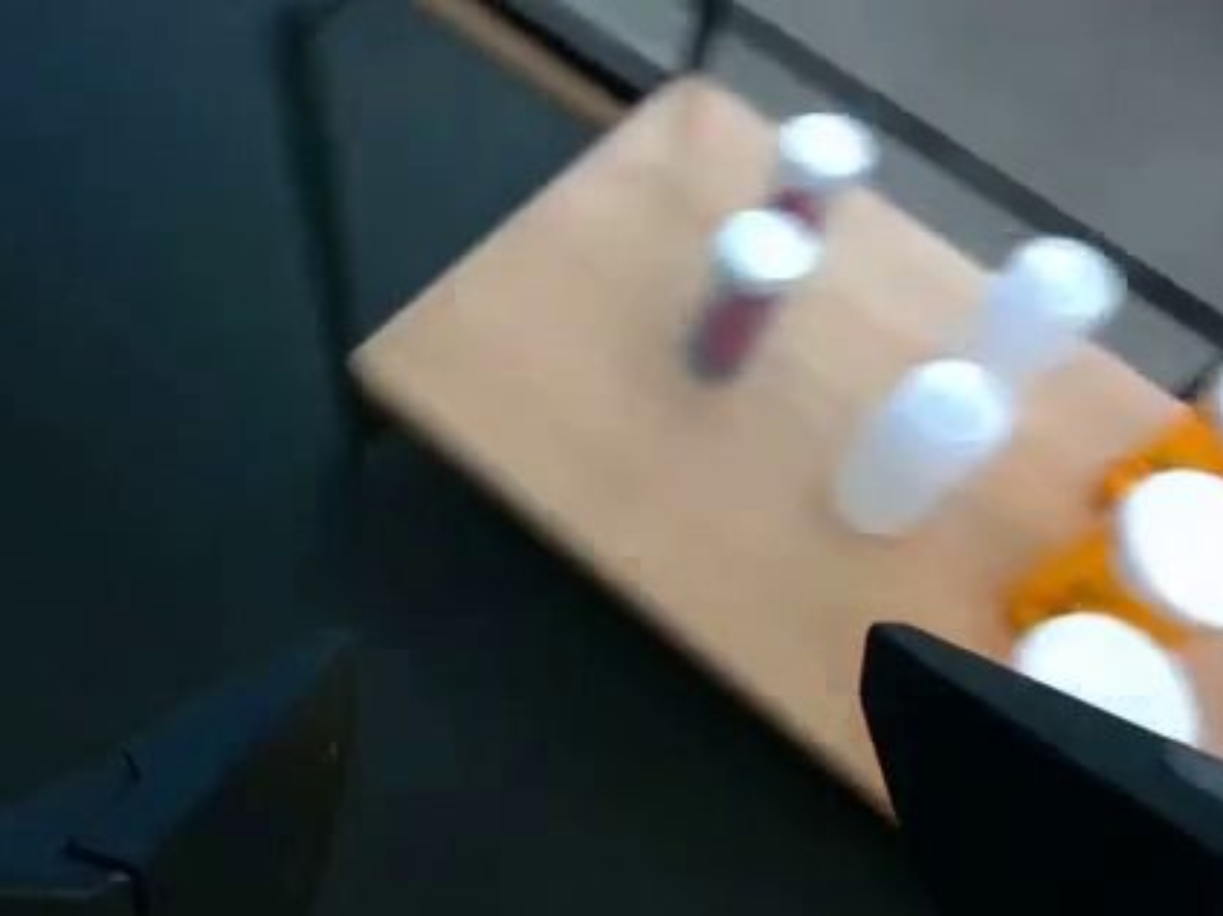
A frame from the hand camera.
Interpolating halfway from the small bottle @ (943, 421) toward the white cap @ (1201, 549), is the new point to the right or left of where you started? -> right
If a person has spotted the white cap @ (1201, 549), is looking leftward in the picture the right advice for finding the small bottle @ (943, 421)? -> yes
